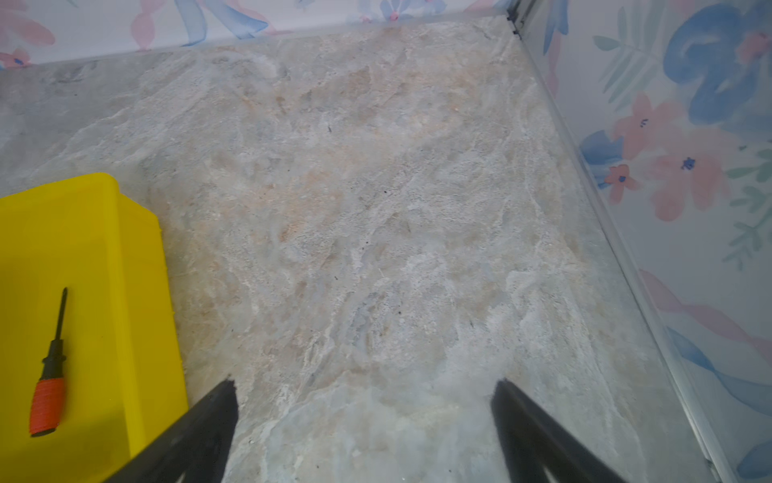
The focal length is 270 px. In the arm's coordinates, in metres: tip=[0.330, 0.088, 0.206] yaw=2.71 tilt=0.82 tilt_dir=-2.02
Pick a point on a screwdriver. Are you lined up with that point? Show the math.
Screwdriver: at (49, 389)
Where the gripper would land if it went straight down: (359, 363)
Gap right in the image ≈ -0.281 m
Gap up in the image ≈ -0.019 m
Image right, in the arm's axes = (cos(yaw), sin(yaw)) = (cos(2.71), sin(2.71)) = (-0.908, 0.418)
Image up, in the arm's axes = (-sin(yaw), cos(yaw)) = (-0.418, -0.908)
Move = gap right × image right + gap up × image up = -0.281 × (-0.908, 0.418) + (-0.019) × (-0.418, -0.908) = (0.263, -0.100) m
Target = tip + move = (0.330, 0.088) + (0.263, -0.100) = (0.593, -0.012) m
Length of the move = √(0.263² + (-0.100)²) = 0.281 m
Lined up (within 0.02 m)? 0.281 ≥ 0.02, so no
